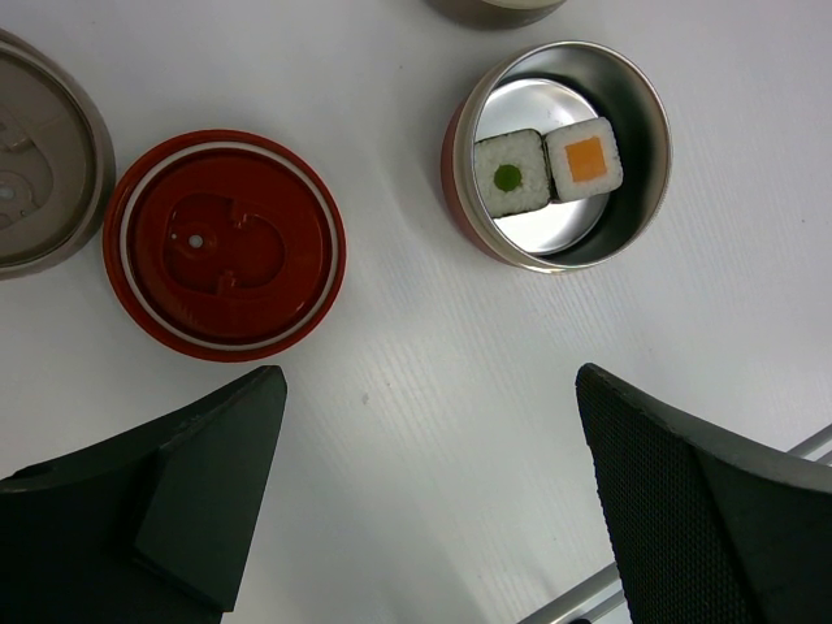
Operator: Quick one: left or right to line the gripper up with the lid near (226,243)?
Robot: left
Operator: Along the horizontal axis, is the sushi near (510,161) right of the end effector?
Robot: Yes.
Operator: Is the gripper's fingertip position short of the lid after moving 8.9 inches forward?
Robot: No.
